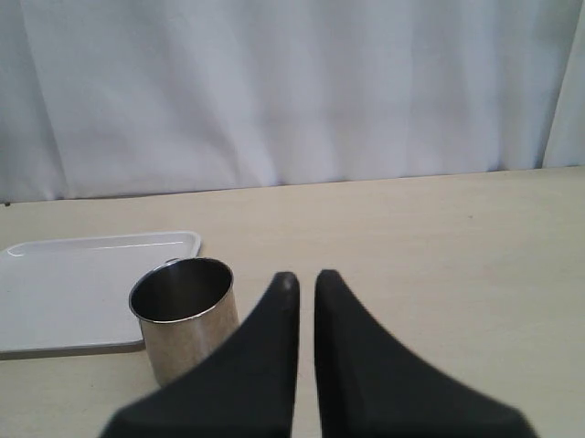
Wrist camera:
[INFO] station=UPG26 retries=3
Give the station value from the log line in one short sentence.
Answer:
The station value is UPG26.
Depth of point (375, 348) from the viewer? No need to be exact.
Answer:
Roughly 8 cm.
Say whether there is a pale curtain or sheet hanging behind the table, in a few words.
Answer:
Yes, there is.
Estimate depth: the tray near (73, 283). No need to be exact.
Answer:
Roughly 52 cm.
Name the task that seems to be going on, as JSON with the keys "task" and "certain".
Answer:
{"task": "possibly handling the metal cup-like container by the tray", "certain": false}
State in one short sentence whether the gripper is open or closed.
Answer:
The gripper looks nearly closed, with only a narrow gap between its fingers.
Is point (430, 309) further back in the scene than point (581, 355)? Return a boolean.
Answer:
True
